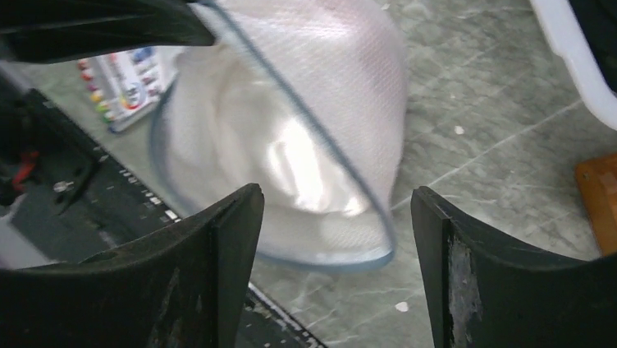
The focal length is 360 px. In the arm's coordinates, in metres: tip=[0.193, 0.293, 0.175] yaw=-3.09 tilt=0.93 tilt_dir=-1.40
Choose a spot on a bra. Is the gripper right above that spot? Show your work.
Bra: pixel (300, 167)
Going straight down, the gripper lands at: (355, 186)
Gap right in the picture: about -0.046 m
Gap up in the picture: about 0.010 m
Picture right, in the arm's axes = (cos(yaw), sin(yaw)) = (cos(-3.09), sin(-3.09)) = (-0.999, -0.052)
Picture up, in the arm's axes = (-sin(yaw), cos(yaw)) = (0.052, -0.999)
Move = gap right * picture right + gap up * picture up = -0.046 * (-0.999, -0.052) + 0.010 * (0.052, -0.999) = (0.046, -0.008) m
New position = tip + move = (0.193, 0.293) + (0.046, -0.008) = (0.239, 0.285) m
Length of the move = sqrt(0.046^2 + (-0.008)^2) = 0.047 m
Lined up (within 0.02 m)? 0.047 >= 0.02, so no
